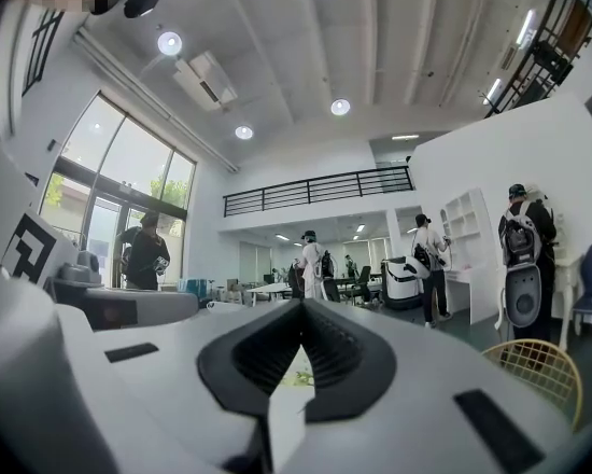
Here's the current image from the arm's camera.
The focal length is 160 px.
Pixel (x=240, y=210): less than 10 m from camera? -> yes
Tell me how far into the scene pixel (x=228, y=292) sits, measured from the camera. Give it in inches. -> 187 in
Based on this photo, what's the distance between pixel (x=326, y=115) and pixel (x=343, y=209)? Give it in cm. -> 357 cm
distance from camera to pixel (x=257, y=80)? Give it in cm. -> 330 cm
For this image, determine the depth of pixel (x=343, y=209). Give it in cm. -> 404 cm
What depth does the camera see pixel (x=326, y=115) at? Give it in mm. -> 4724 mm
